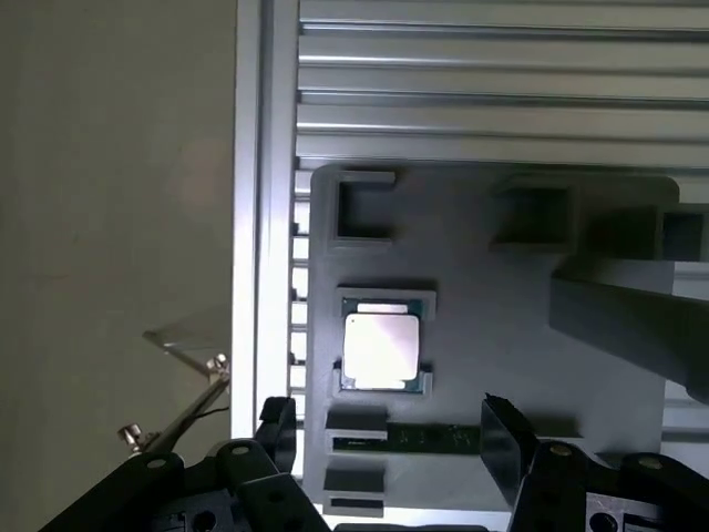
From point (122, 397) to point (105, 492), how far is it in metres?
1.266

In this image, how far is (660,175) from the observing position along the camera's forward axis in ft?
0.850

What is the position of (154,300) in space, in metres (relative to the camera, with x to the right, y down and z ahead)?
(-0.528, 0.079, 1.148)

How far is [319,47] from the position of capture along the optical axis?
0.854 feet

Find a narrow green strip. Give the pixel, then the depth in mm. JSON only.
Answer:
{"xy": [427, 439], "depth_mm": 251}

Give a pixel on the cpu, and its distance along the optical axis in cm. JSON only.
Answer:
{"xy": [382, 350], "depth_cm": 24.7}

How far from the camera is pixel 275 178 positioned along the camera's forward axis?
10.42 inches

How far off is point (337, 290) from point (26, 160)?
1279 mm

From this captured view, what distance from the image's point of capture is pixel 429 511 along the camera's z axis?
10.74 inches

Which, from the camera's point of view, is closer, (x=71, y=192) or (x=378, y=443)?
(x=378, y=443)

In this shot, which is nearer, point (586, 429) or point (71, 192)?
point (586, 429)

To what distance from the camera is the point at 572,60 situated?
257mm

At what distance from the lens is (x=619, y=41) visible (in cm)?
25.7

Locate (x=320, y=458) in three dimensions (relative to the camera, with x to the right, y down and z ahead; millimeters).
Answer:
(-20, 114, 265)

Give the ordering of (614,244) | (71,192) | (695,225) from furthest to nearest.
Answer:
(71,192)
(614,244)
(695,225)

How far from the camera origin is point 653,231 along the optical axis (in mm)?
219

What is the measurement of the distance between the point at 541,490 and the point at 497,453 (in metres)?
0.041

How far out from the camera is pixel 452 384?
263mm

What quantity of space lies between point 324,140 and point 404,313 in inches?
4.48
